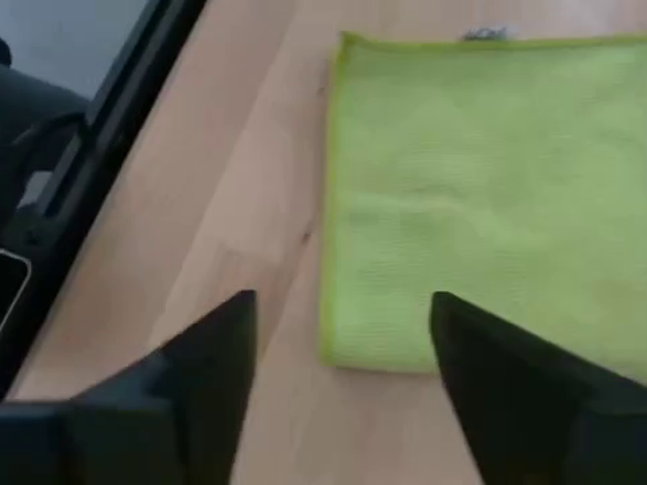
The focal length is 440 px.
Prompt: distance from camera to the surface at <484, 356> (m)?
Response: 0.080

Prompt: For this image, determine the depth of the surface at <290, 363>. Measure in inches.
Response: 6.5

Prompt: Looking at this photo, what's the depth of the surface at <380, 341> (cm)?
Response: 16.5

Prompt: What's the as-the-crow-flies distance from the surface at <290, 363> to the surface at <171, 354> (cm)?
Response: 9.8

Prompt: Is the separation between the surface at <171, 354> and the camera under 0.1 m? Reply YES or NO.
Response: YES

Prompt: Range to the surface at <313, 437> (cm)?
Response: 15.8

